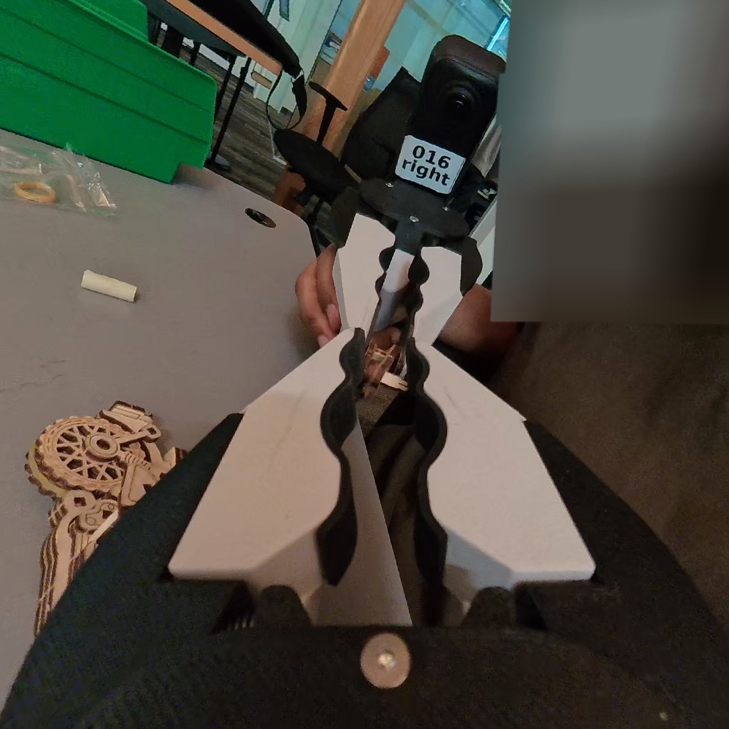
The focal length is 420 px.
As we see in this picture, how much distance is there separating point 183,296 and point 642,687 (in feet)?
0.970

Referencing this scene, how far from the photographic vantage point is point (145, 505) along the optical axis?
0.249 ft

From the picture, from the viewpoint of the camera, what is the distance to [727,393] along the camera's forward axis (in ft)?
0.568

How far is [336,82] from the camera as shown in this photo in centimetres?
239.7

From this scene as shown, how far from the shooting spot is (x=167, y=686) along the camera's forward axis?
49 mm

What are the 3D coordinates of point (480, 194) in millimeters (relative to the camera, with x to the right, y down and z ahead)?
(709, -1004, 2468)

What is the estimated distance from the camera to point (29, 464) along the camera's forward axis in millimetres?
140

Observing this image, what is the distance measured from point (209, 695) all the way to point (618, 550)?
61 mm

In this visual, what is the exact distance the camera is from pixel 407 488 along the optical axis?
0.252 metres

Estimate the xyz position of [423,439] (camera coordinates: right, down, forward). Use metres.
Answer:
(0.017, 0.021, 0.111)

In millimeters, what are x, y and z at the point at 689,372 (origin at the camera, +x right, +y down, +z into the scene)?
(159, 4, 191)

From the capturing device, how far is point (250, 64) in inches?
105.23

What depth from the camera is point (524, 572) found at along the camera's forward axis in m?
0.061

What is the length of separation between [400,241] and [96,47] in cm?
26.3

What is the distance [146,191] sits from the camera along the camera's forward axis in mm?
376

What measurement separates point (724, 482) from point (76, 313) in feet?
1.014
